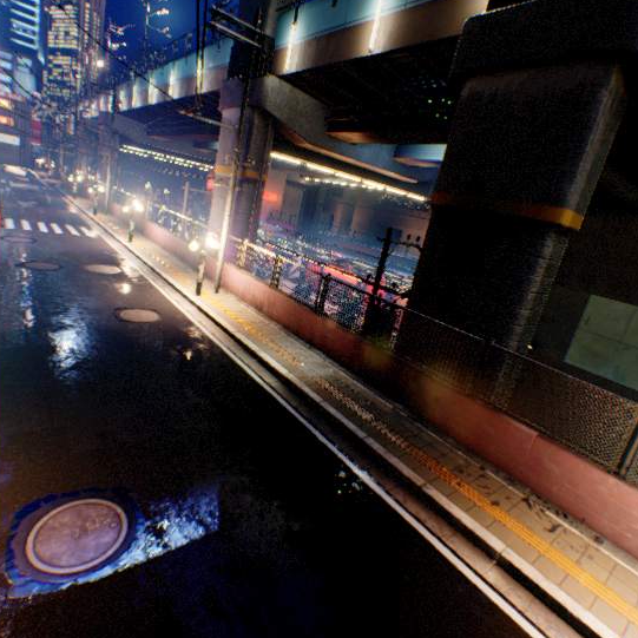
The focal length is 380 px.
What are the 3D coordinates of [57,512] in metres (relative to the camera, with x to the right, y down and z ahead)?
(-3.31, 2.43, 4.74)

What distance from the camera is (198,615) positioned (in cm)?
405

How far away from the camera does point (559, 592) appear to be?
516 cm

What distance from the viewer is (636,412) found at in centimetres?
592

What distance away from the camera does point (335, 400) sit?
872cm

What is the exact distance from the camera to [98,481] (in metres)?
5.33

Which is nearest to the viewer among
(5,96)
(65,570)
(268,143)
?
(65,570)

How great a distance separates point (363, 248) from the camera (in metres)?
40.6

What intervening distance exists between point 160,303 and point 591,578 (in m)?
12.7

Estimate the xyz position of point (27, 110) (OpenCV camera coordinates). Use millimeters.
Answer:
(-55814, -40022, 68509)

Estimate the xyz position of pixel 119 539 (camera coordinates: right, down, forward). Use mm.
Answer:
(-2431, 2666, 4607)

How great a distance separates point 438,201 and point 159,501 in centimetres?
914

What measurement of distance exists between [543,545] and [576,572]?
0.46 meters

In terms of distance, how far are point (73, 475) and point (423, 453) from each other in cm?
592

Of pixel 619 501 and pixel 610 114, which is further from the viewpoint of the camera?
pixel 610 114

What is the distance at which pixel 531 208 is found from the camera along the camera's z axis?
27.4 feet

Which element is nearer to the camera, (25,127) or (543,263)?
(543,263)

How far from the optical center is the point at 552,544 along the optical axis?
19.6 ft

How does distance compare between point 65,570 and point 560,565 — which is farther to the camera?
point 560,565

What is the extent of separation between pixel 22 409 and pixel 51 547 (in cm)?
306

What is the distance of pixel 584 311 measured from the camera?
15.9 metres

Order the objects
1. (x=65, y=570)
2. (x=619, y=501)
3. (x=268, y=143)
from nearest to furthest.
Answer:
(x=65, y=570)
(x=619, y=501)
(x=268, y=143)

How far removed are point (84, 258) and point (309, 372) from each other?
42.4 feet
